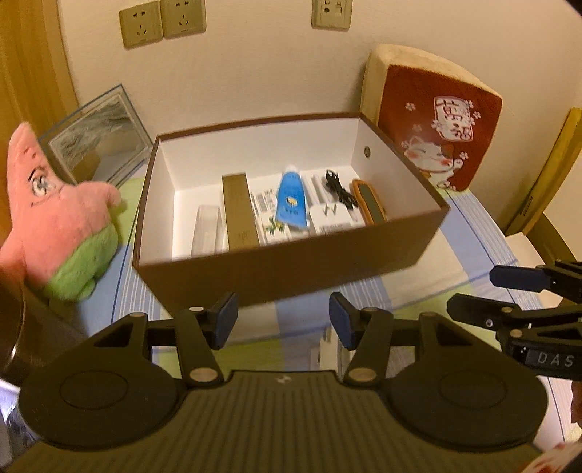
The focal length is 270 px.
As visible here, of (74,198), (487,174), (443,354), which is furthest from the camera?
(487,174)

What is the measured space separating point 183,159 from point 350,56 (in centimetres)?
41.9

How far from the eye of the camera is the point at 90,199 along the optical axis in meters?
0.290

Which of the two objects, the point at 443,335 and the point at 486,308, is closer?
the point at 443,335

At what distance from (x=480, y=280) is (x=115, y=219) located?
0.605 m

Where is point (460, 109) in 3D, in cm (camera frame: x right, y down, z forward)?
(29.6, -20.4, 34.8)

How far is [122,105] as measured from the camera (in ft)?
1.403

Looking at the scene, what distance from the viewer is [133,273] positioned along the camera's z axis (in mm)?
337

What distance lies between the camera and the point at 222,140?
39.9 cm

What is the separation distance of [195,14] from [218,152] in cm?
28.9

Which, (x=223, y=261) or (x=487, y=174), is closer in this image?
(x=223, y=261)

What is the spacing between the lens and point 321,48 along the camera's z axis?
472 mm

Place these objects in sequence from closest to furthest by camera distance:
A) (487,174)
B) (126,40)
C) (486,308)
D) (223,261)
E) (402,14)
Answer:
1. (486,308)
2. (223,261)
3. (126,40)
4. (402,14)
5. (487,174)

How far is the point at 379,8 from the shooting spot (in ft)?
1.332

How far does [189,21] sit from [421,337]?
1.863 ft

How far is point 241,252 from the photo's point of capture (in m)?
0.227

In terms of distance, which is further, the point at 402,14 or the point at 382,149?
the point at 402,14

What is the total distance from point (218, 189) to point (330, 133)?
214 millimetres

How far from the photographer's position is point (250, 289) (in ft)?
0.922

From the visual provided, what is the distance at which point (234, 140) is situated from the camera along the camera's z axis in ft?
1.323

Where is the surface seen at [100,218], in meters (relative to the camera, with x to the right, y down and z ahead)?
(-0.242, -0.018, 0.299)

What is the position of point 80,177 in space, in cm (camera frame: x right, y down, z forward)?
(-35.6, -9.5, 37.0)

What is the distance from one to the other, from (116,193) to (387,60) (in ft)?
1.578
